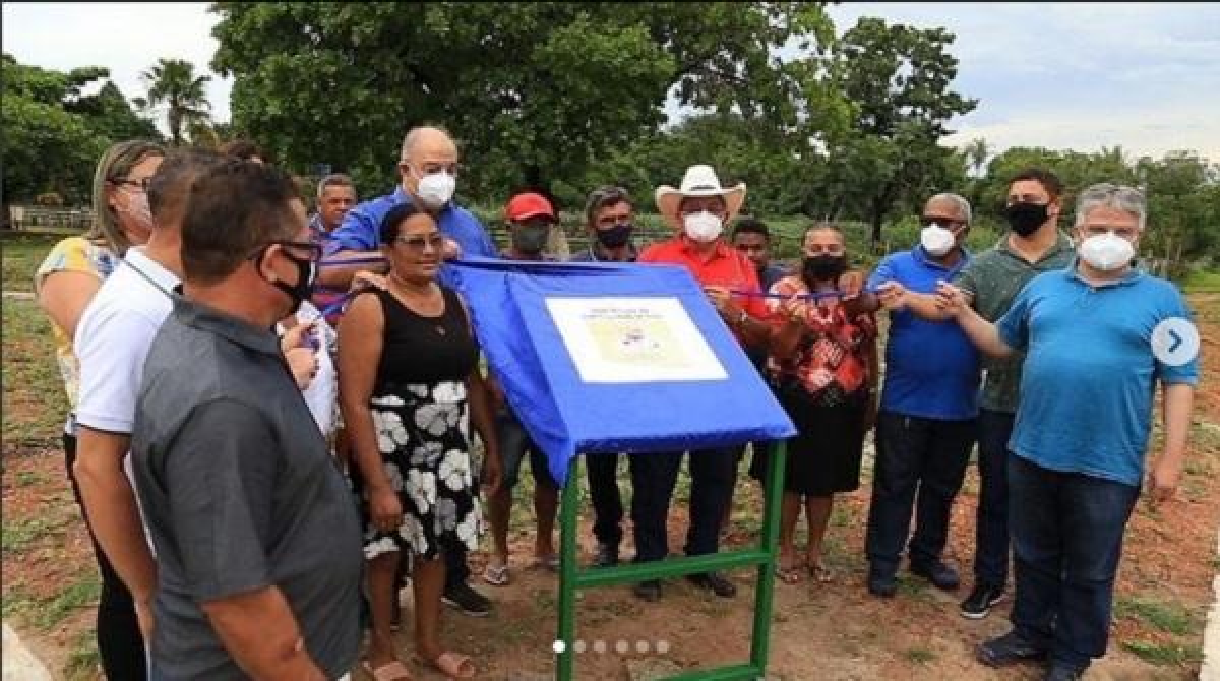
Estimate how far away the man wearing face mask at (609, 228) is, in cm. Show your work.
Edges: (606, 186), (606, 262)
Actual size ≈ 33.7 cm
Size in the image = 262 − 186 = 76 px
Focal length ≈ 890 px
Depth = focal length × actual size ÷ size in the image = 890 × 33.7 ÷ 76 = 394.6 cm
